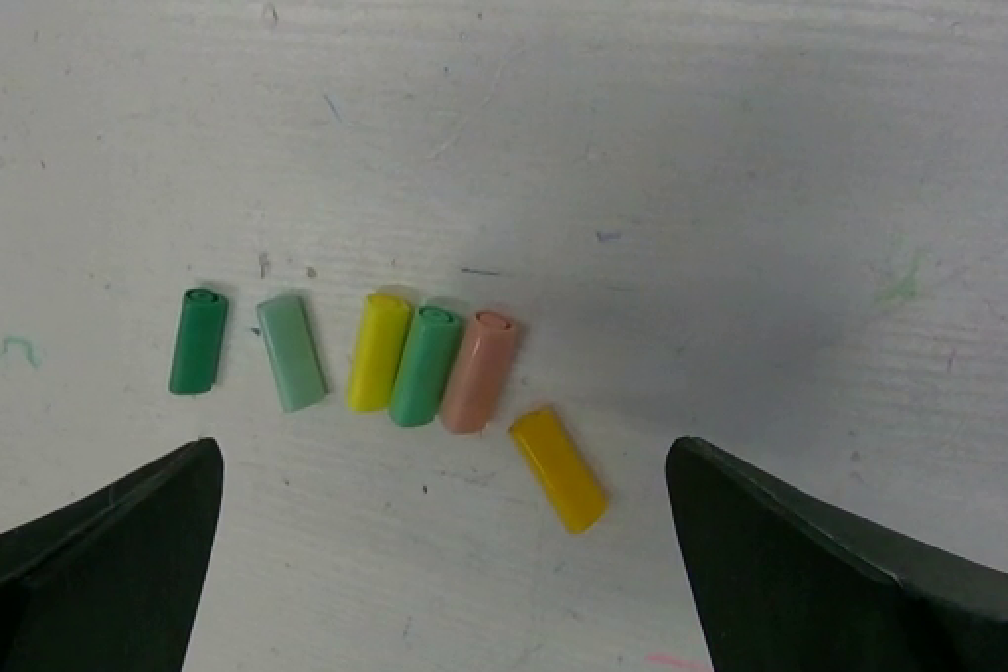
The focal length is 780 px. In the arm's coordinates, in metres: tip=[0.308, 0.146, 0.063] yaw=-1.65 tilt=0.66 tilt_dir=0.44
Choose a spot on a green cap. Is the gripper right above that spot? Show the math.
Green cap: pixel (431, 342)
Where the gripper would land: (514, 343)
Offset right in the image ≈ -0.021 m
Offset up in the image ≈ -0.002 m
Image right, in the arm's axes = (cos(yaw), sin(yaw)) = (cos(-1.65), sin(-1.65)) = (-0.079, -0.997)
Image up, in the arm's axes = (-sin(yaw), cos(yaw)) = (0.997, -0.079)
Move = offset right × image right + offset up × image up = -0.021 × (-0.079, -0.997) + (-0.002) × (0.997, -0.079) = (0.000, 0.021) m
Target = tip + move = (0.308, 0.146) + (0.000, 0.021) = (0.308, 0.167) m
Distance to move = √(0.000² + 0.021²) = 0.021 m
Lined up (within 0.02 m)? 0.021 ≥ 0.02, so no
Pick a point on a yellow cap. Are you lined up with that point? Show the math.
Yellow cap: pixel (538, 431)
Where the gripper would land: (514, 343)
Offset right in the image ≈ 0.007 m
Offset up in the image ≈ -0.023 m
Image right, in the arm's axes = (cos(yaw), sin(yaw)) = (cos(-1.65), sin(-1.65)) = (-0.079, -0.997)
Image up, in the arm's axes = (-sin(yaw), cos(yaw)) = (0.997, -0.079)
Move = offset right × image right + offset up × image up = 0.007 × (-0.079, -0.997) + (-0.023) × (0.997, -0.079) = (-0.023, -0.005) m
Target = tip + move = (0.308, 0.146) + (-0.023, -0.005) = (0.285, 0.141) m
Distance to move = √((-0.023)² + (-0.005)²) = 0.024 m
Lined up (within 0.02 m)? 0.024 ≥ 0.02, so no
